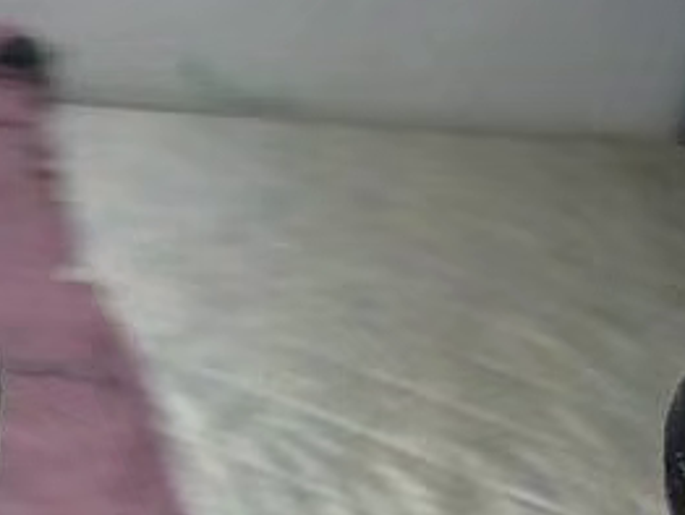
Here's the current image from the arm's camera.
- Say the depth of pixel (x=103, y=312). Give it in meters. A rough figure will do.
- 0.84 meters.
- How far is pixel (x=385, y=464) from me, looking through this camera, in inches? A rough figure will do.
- Its depth is about 31 inches.
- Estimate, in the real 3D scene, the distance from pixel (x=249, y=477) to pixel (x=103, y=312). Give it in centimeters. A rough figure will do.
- Around 20 centimeters.
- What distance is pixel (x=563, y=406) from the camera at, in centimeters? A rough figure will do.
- Somewhere near 91 centimeters.
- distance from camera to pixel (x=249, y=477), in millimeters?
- Roughly 725 millimeters.
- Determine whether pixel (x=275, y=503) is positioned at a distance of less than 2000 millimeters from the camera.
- Yes
